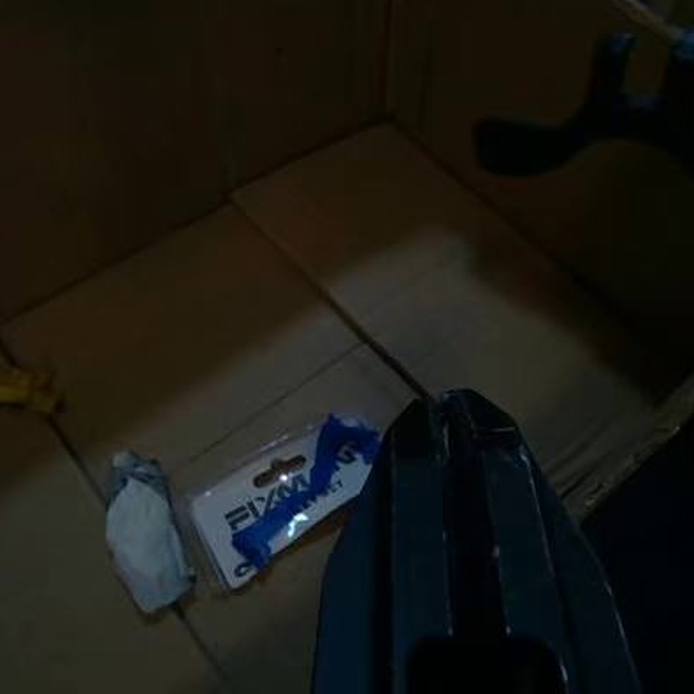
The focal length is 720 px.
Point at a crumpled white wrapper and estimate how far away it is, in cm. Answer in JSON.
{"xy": [144, 529], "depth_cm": 32.6}
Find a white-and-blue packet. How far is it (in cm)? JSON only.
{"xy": [285, 496], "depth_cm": 34.8}
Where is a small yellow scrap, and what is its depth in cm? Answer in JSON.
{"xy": [14, 387], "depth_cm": 35.1}
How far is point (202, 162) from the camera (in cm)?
40.9
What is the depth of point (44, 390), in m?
0.36
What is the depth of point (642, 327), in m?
0.42
